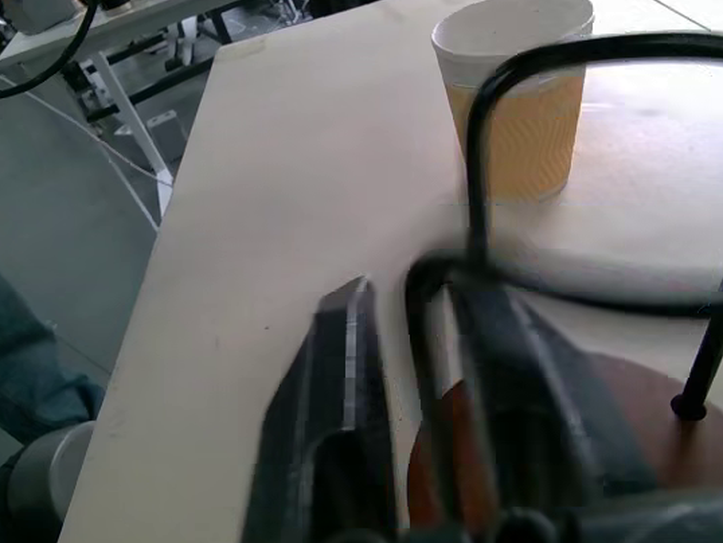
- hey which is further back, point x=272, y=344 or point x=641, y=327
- point x=272, y=344
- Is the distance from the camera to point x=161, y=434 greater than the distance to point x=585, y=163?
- no
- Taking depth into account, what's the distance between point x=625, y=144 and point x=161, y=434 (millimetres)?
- approximately 296 millimetres
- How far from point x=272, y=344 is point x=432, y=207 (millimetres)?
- approximately 121 millimetres
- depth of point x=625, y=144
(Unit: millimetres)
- approximately 314 millimetres
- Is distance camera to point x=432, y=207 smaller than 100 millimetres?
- no
